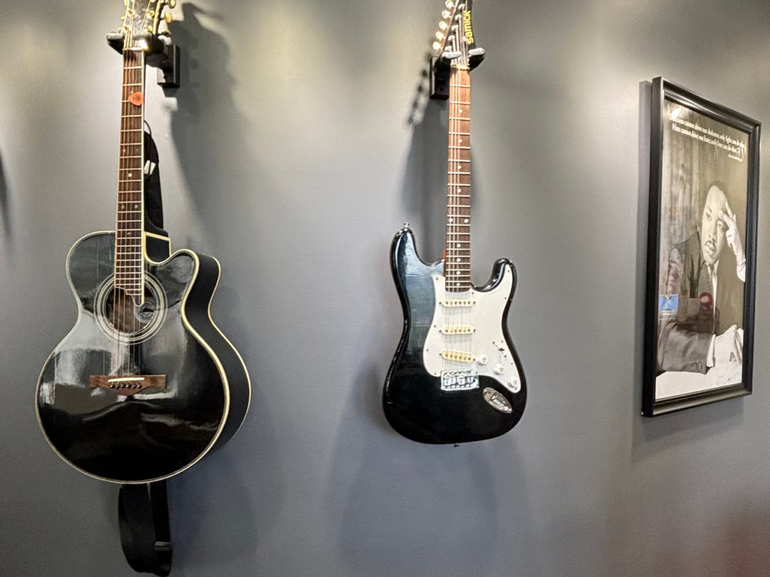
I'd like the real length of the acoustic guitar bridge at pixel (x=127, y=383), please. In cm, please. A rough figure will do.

14 cm

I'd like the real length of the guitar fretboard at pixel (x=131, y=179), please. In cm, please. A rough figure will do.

48 cm

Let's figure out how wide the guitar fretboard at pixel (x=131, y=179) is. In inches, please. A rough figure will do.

2 in

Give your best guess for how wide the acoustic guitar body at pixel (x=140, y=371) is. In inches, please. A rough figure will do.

15 in

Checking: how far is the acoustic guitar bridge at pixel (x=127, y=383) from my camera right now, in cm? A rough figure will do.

105 cm

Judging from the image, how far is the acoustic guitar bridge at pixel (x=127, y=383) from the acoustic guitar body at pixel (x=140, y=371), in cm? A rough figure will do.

3 cm

